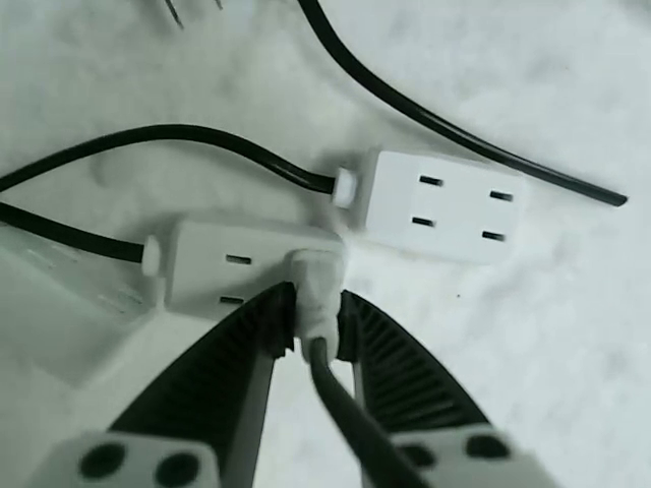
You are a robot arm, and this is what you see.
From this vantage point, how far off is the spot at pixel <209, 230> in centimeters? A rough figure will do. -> 13 cm
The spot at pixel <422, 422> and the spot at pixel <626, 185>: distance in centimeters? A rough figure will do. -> 11 cm
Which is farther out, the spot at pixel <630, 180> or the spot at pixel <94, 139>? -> The spot at pixel <630, 180>
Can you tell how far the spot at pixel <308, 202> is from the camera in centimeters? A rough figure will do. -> 13 cm
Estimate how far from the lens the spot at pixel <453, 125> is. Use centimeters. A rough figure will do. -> 13 cm
